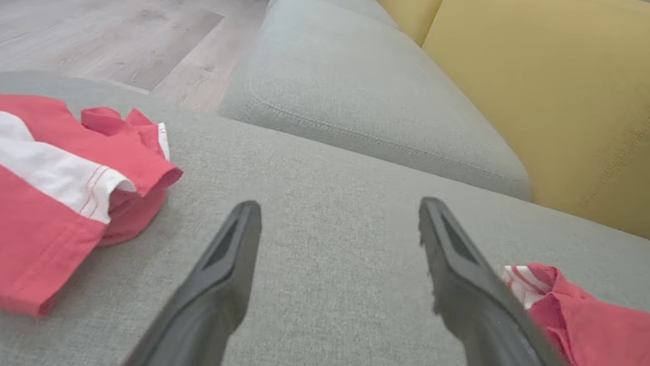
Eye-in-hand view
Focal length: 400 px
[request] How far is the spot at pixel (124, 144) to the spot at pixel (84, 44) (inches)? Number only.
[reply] 53.9
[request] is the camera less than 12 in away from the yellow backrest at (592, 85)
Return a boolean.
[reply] False
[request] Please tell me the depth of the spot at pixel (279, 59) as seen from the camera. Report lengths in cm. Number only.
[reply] 73.0
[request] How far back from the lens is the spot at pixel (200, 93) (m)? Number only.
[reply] 1.355
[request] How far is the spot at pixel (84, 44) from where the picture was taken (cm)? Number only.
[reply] 136.3
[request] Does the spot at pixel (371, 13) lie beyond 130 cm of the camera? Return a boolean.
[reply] True
